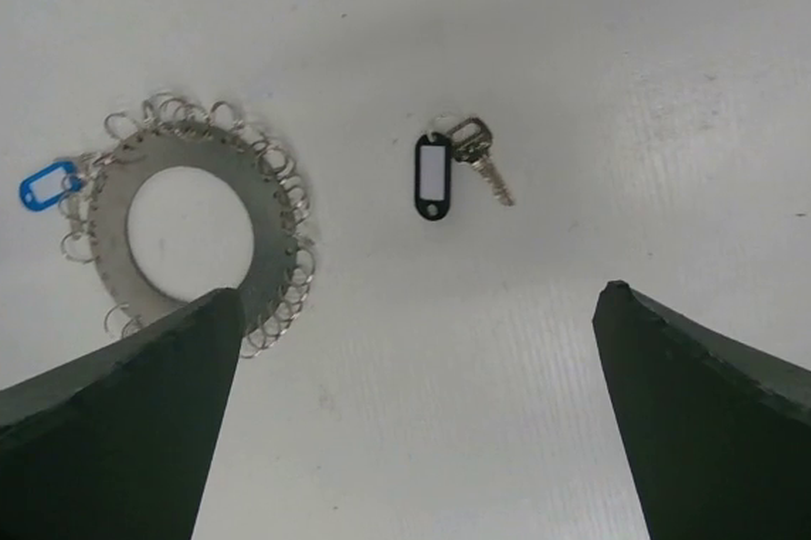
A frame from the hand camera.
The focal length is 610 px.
Gripper yanks the blue tag at pixel x=51, y=176 sideways, camera view: which way does it go, right or left?
A. left B. right
B
Which way should the wrist shift in the image, left or right, to go from hovering above the key at pixel x=468, y=133 to hovering above the blue tag at pixel x=51, y=176?
A. right B. left
B
